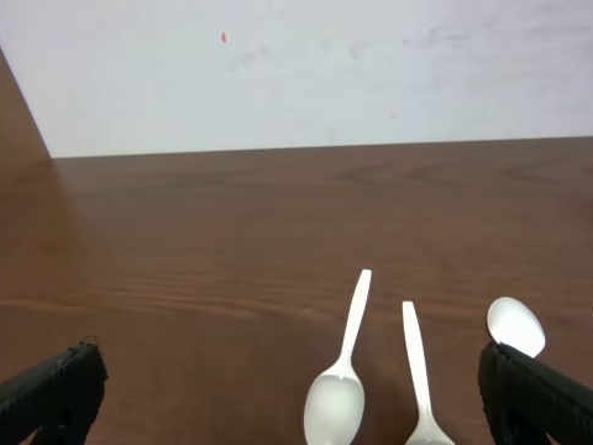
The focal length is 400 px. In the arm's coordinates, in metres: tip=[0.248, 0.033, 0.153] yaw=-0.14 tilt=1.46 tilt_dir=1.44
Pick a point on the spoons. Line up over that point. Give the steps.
Spoons: pixel (336, 396)
Where the gripper would land: below the image
Offset right in the image ≈ 0.017 m
Offset up in the image ≈ 0.098 m
Image right, in the arm's axes = (cos(yaw), sin(yaw)) = (cos(-0.14), sin(-0.14)) = (0.990, -0.140)
Image up, in the arm's axes = (-sin(yaw), cos(yaw)) = (0.140, 0.990)
Move = offset right × image right + offset up × image up = 0.017 × (0.990, -0.140) + 0.098 × (0.140, 0.990) = (0.031, 0.095) m
Goal = tip + move = (0.248, 0.033) + (0.031, 0.095) = (0.279, 0.128) m
Length of the move = √(0.031² + 0.095²) = 0.100 m
Already lined up (within 0.02 m)? 0.100 ≥ 0.02, so no
